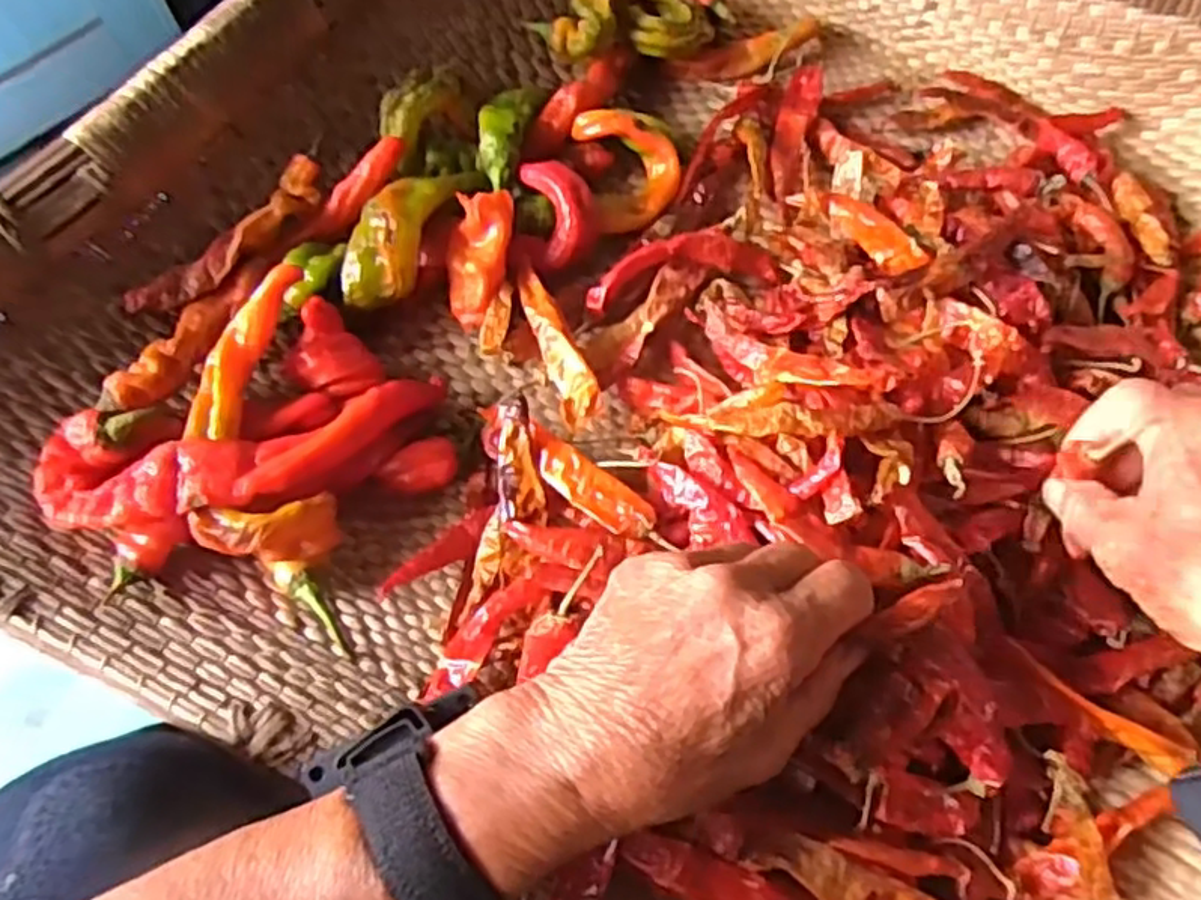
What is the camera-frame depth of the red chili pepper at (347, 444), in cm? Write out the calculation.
Edges: (250, 505), (426, 381)
Physical size parallel to the image plane ≈ 9.7 cm
Apparent size = √((426 - 250)² + (505 - 381)²) = 215 px
Focal length ≈ 890 px
Distance from the camera = focal length × physical size / apparent size = 890 × 9.7 / 215 = 40.2 cm
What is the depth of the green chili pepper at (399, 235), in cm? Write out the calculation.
Edges: (445, 174), (356, 308)
Physical size parallel to the image plane ≈ 8.2 cm
Apparent size = √((445 - 356)² + (308 - 174)²) = 161 px
Distance from the camera = focal length × physical size / apparent size = 890 × 8.2 / 161 = 45.3 cm
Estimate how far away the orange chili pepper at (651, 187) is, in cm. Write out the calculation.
Edges: (607, 108), (643, 227)
Physical size parallel to the image plane ≈ 7.0 cm
Apparent size = √((643 - 607)² + (227 - 108)²) = 124 px
Distance from the camera = focal length × physical size / apparent size = 890 × 7.0 / 124 = 50.2 cm
